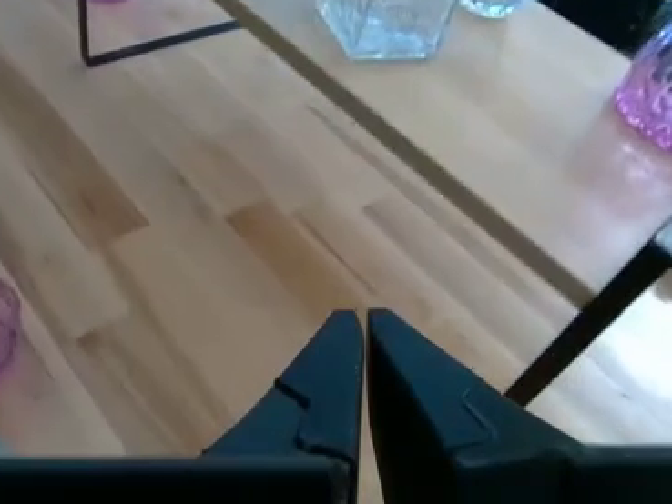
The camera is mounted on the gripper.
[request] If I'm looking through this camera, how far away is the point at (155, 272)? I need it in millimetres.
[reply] 357mm
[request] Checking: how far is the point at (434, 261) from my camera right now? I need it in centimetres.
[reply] 42.4cm
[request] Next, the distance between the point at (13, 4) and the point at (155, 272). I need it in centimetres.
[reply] 31.3cm
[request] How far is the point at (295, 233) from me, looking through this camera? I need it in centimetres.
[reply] 40.6cm
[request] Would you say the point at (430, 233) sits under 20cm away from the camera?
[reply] No
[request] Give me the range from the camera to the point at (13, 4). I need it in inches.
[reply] 19.3in
